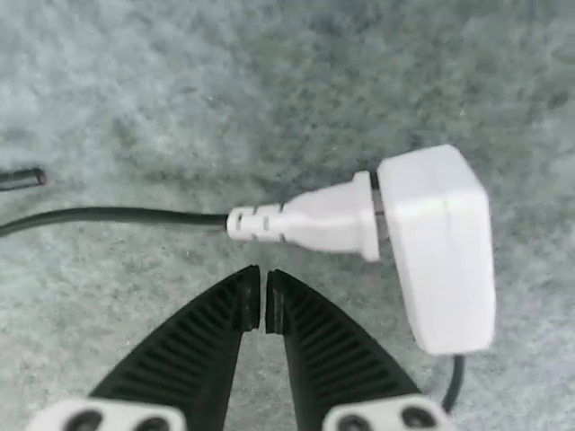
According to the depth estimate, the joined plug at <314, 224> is 3.9 inches from the camera.
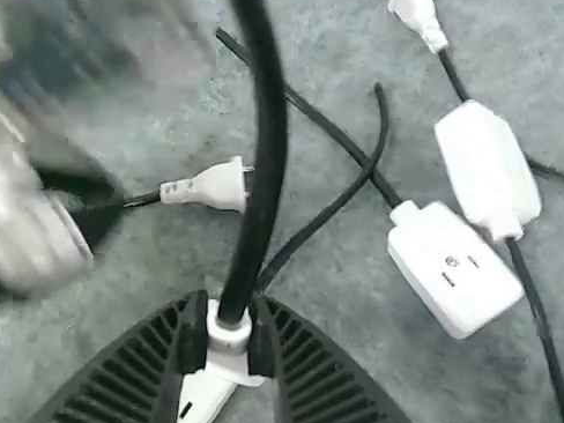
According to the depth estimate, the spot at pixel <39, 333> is 8.9 inches from the camera.
